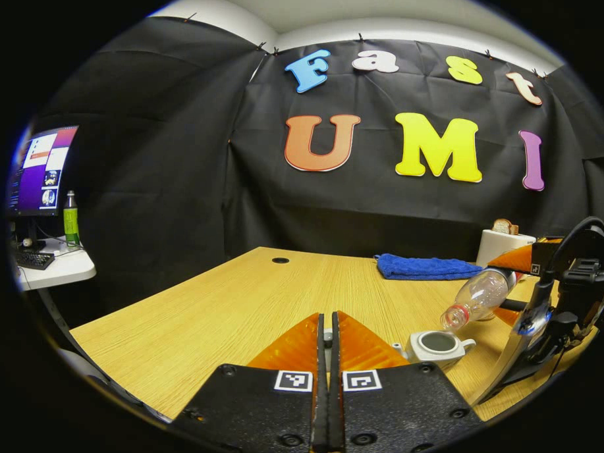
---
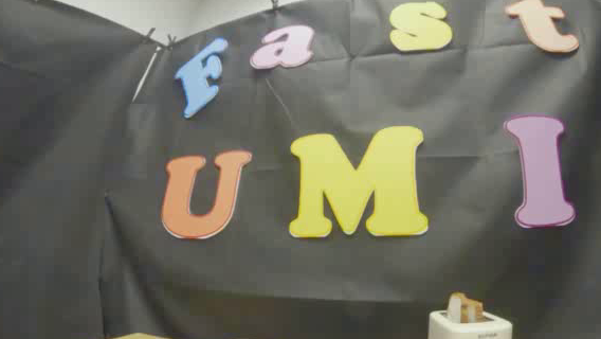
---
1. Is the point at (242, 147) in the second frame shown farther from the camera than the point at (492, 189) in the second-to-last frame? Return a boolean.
true
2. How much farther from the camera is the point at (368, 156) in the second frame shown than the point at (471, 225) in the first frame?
29.4 cm
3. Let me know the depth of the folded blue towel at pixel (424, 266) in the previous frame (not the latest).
about 50.3 cm
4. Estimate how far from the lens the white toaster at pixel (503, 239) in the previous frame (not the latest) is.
about 39.6 cm
